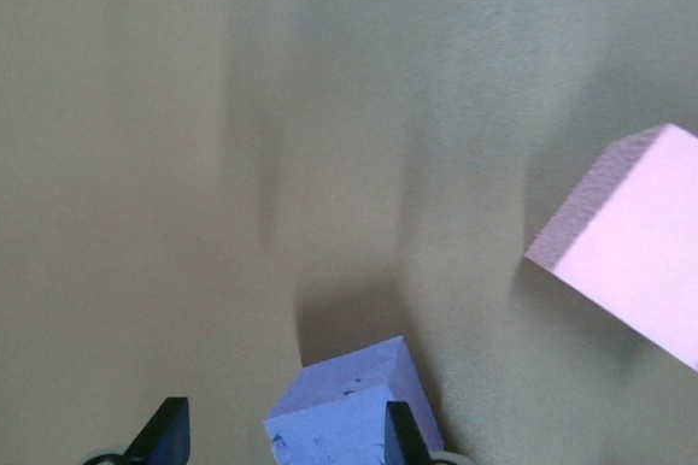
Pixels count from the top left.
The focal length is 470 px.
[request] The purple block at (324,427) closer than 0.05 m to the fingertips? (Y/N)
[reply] Y
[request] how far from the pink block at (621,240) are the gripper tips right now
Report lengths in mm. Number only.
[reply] 132
